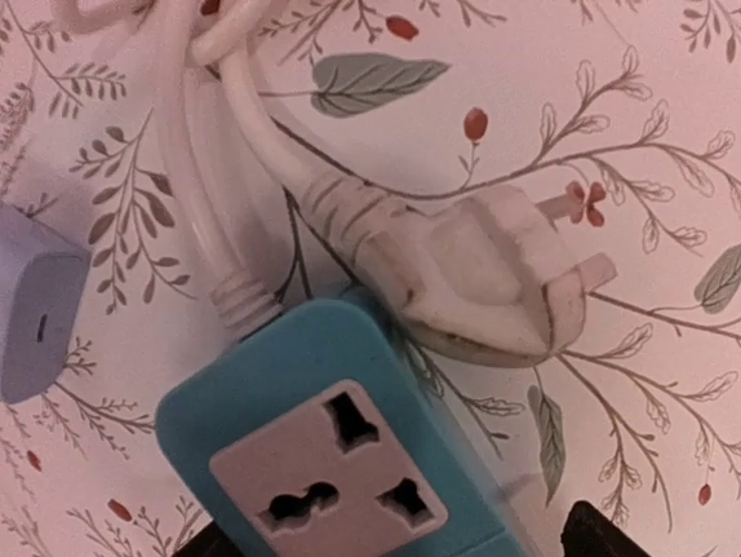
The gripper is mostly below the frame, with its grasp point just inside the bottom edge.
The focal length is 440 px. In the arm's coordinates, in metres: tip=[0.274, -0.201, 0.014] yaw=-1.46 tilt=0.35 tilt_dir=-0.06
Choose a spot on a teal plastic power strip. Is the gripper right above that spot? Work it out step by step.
Teal plastic power strip: at (347, 477)
Spot straight below the gripper: (410, 531)
Error right in the image ≈ -0.012 m
Error up in the image ≈ 0.025 m
Image right, in the arm's axes = (cos(yaw), sin(yaw)) = (cos(-1.46), sin(-1.46)) = (0.111, -0.994)
Image up, in the arm's axes = (-sin(yaw), cos(yaw)) = (0.994, 0.111)
Move = error right × image right + error up × image up = -0.012 × (0.111, -0.994) + 0.025 × (0.994, 0.111) = (0.024, 0.015) m
Target = tip + move = (0.274, -0.201) + (0.024, 0.015) = (0.298, -0.186) m
Length of the move = √(0.024² + 0.015²) = 0.028 m
Lined up (within 0.02 m)? 0.028 ≥ 0.02, so no
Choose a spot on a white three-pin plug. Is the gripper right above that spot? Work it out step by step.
White three-pin plug: at (484, 278)
Spot straight below the gripper: (410, 531)
Error right in the image ≈ 0.013 m
Error up in the image ≈ 0.058 m
Image right, in the arm's axes = (cos(yaw), sin(yaw)) = (cos(-1.46), sin(-1.46)) = (0.111, -0.994)
Image up, in the arm's axes = (-sin(yaw), cos(yaw)) = (0.994, 0.111)
Move = error right × image right + error up × image up = 0.013 × (0.111, -0.994) + 0.058 × (0.994, 0.111) = (0.059, -0.006) m
Target = tip + move = (0.274, -0.201) + (0.059, -0.006) = (0.333, -0.207) m
Length of the move = √(0.059² + (-0.006)²) = 0.059 m
Lined up (within 0.02 m)? 0.059 ≥ 0.02, so no
